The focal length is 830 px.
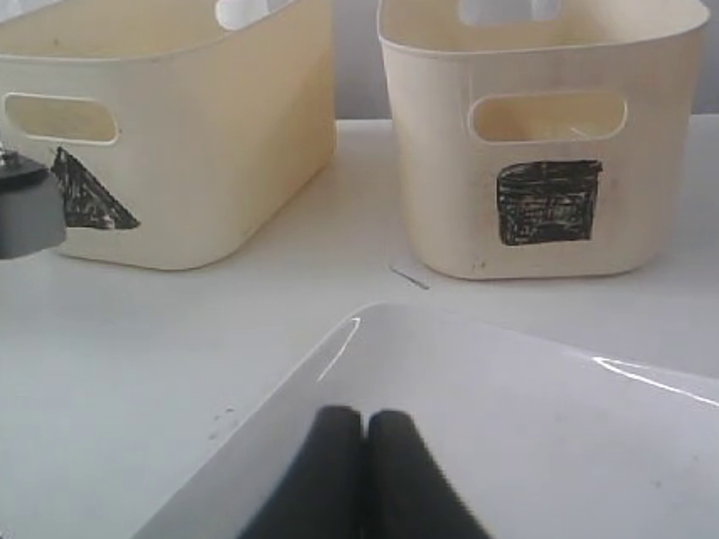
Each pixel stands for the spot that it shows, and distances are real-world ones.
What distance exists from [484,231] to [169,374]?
0.19 meters

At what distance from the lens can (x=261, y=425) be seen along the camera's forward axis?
1.250ft

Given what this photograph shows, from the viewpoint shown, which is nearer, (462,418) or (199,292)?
(462,418)

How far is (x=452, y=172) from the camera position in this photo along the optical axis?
0.46 m

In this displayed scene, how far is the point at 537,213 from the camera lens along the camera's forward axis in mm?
466

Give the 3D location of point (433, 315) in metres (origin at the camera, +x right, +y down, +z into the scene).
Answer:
(0.039, 0.024, 0.439)

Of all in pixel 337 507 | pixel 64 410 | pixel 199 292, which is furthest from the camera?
pixel 199 292

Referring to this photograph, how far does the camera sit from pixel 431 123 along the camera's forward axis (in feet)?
1.46

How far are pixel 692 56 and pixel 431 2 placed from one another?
0.24m

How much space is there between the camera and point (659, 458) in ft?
1.18

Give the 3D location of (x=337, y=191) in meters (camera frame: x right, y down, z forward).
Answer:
(-0.017, -0.060, 0.629)

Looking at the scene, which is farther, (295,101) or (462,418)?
(295,101)

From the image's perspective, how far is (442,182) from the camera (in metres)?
0.47

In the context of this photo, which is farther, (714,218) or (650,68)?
(714,218)

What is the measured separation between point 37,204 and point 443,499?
21.8 centimetres

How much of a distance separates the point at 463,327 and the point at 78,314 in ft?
0.80

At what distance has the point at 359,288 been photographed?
20.10 inches

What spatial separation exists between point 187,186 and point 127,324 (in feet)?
0.30

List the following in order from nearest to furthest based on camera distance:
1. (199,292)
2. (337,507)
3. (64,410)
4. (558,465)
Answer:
(337,507), (558,465), (64,410), (199,292)

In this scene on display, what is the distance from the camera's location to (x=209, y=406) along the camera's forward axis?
0.43m

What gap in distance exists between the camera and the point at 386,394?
41.1 centimetres

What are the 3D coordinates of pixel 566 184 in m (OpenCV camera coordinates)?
(0.114, -0.047, 0.454)

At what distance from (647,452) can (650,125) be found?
0.17 metres
